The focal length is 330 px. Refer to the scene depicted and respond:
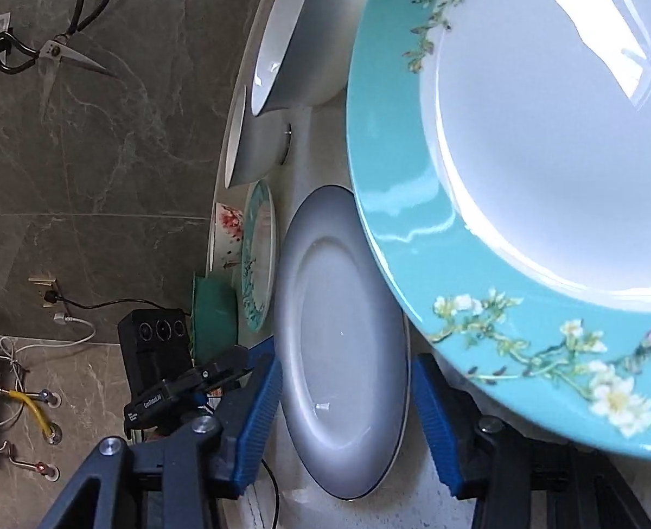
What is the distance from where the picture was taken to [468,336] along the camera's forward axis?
0.07 m

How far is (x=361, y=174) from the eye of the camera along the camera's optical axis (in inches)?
4.82

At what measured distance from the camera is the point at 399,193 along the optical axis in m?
0.12

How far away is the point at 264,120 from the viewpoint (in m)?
0.30

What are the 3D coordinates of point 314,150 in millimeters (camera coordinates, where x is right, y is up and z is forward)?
(-10, 98, 276)

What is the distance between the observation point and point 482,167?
0.327 feet

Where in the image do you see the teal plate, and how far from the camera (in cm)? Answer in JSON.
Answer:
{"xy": [587, 160], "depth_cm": 6.4}

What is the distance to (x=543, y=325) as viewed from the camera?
0.06 m

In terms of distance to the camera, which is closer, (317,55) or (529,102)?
(529,102)

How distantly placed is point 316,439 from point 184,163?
47.0 centimetres

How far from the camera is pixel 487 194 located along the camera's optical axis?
9.7 centimetres

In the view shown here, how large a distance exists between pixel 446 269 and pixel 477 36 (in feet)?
0.30

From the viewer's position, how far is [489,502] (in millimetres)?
47

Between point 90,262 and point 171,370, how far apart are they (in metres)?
0.46

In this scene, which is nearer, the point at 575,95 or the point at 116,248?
the point at 575,95

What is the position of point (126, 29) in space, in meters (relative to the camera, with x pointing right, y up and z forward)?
(-0.282, 0.328, 0.313)

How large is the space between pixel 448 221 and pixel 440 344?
0.04 meters

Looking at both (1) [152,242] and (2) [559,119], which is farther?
(1) [152,242]
